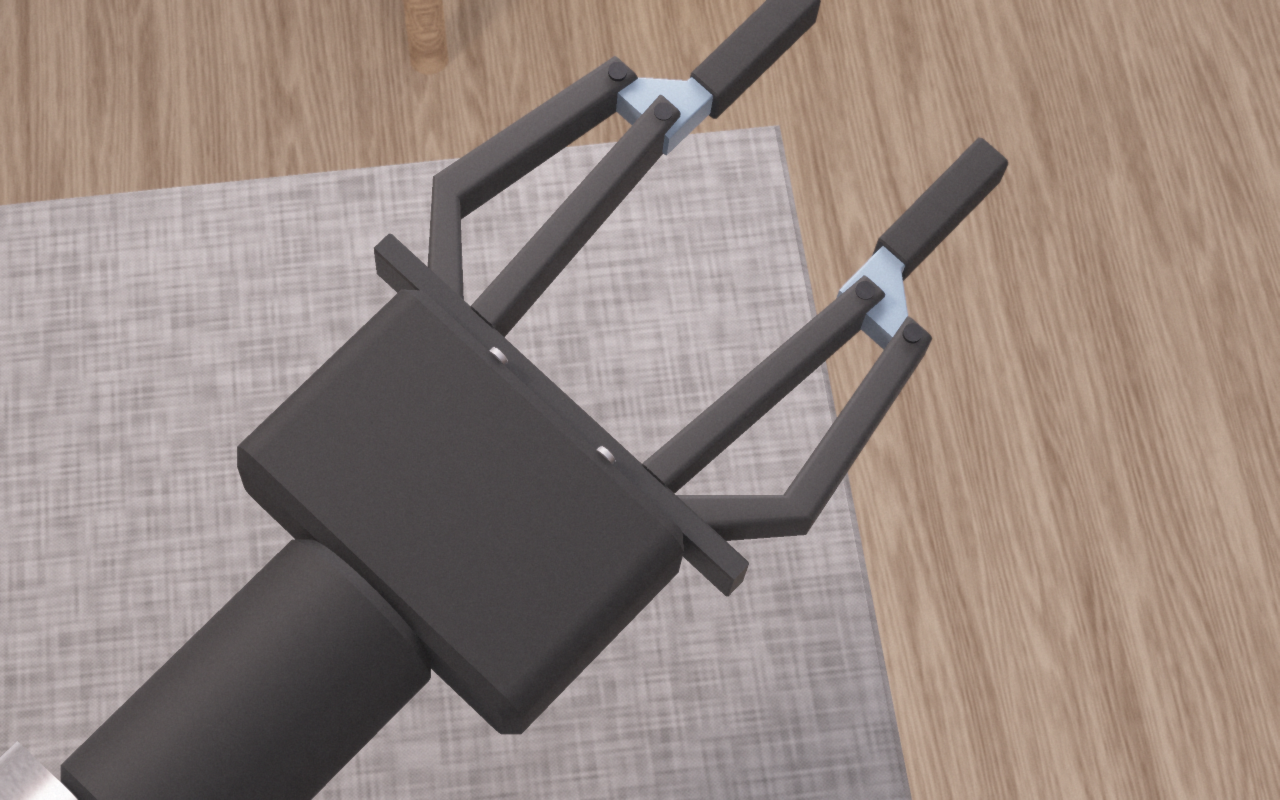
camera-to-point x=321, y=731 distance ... 603mm
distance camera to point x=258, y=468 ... 621mm
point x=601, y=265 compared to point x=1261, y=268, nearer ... point x=601, y=265
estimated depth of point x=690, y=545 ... 629mm
